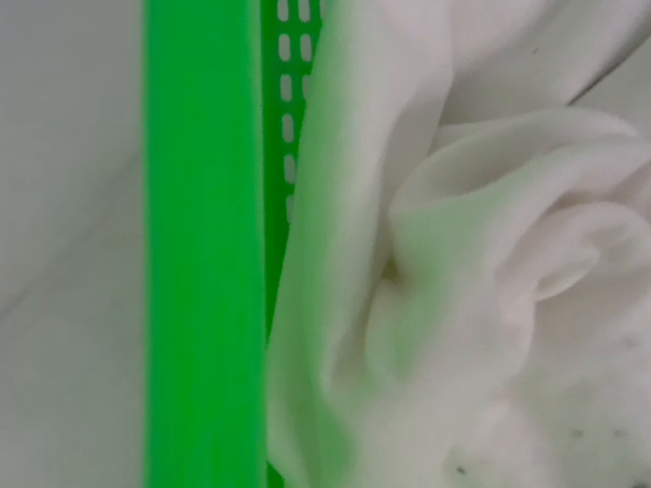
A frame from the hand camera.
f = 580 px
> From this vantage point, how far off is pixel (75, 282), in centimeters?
18.7 centimeters
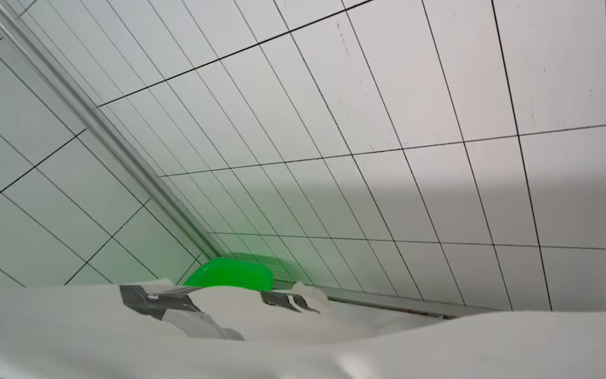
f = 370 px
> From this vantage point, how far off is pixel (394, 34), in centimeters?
33.6 centimeters
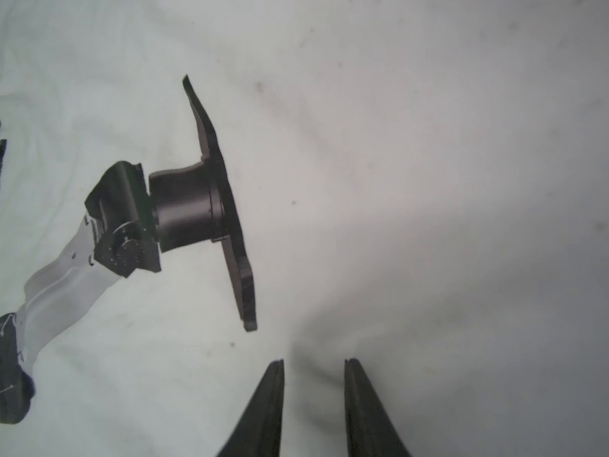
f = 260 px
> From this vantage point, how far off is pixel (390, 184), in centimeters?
9.9 centimeters
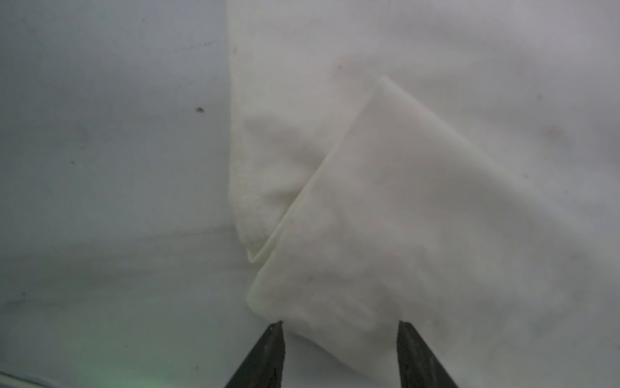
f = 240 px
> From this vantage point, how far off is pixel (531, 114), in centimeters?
8.3 centimeters
